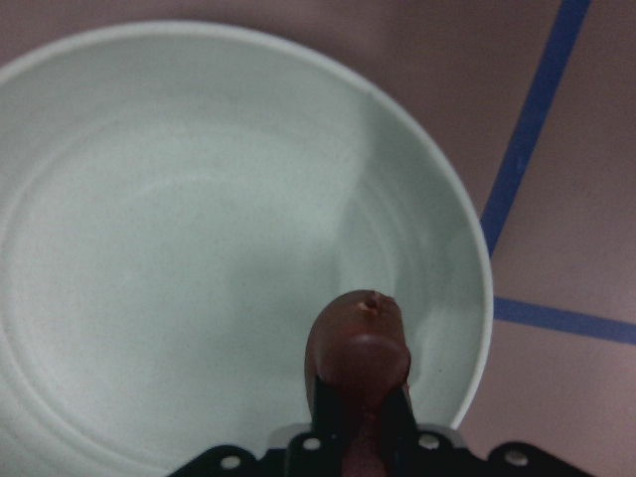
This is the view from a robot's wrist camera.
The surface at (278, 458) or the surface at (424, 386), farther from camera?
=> the surface at (424, 386)
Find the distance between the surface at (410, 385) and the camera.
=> 185 mm
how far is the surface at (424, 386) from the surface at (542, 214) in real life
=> 81 mm
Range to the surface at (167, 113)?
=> 145 mm
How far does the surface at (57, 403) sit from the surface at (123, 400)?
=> 25 mm
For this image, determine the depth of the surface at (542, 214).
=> 177 mm
